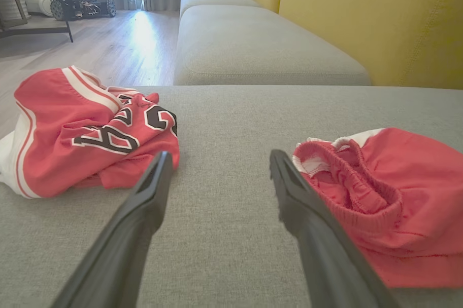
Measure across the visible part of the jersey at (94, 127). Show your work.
True size ≈ 20.9 cm
Edge pixels: (0, 139), (176, 117)
Size in pixels = √((176 - 0)² + (139 - 117)²) = 177 px
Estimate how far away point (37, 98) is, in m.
0.26
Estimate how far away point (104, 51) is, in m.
1.83
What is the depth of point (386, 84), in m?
0.72
